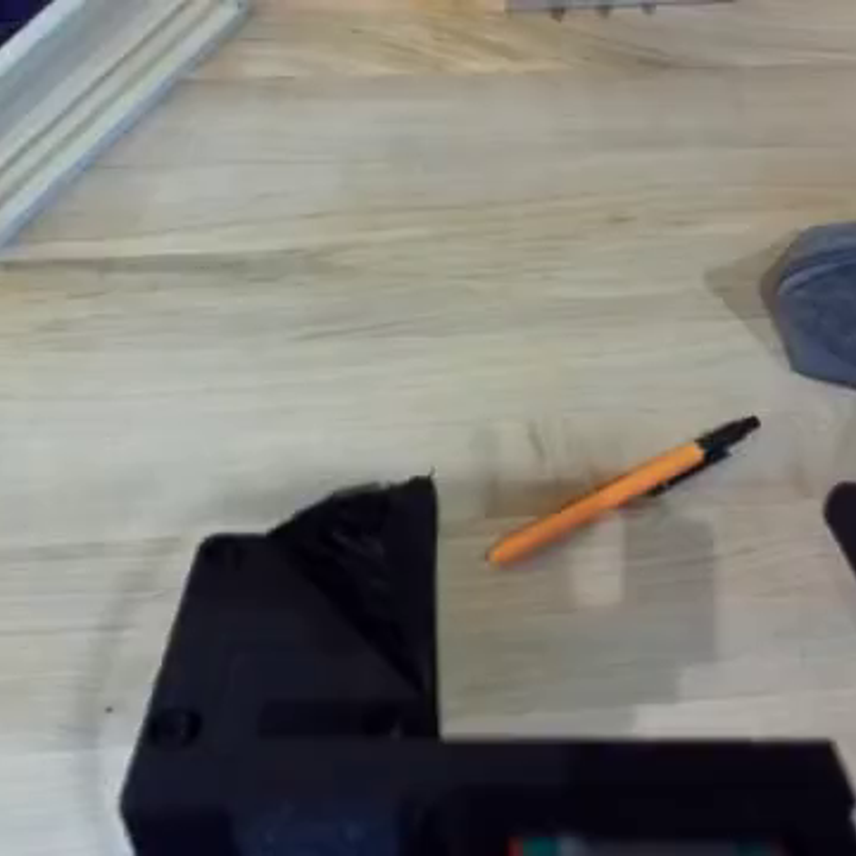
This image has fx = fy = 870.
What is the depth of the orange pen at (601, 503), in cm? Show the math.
Real size ≈ 14.9 cm
Opposite edges: (490, 562), (760, 421)
Apparent size = sqrt((760 - 490)^2 + (562 - 421)^2) = 305 px
Distance = focal length * real size / apparent size = 870 * 14.9 / 305 = 42.5 cm
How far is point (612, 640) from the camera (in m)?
0.410
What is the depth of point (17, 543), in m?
0.401
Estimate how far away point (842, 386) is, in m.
0.431
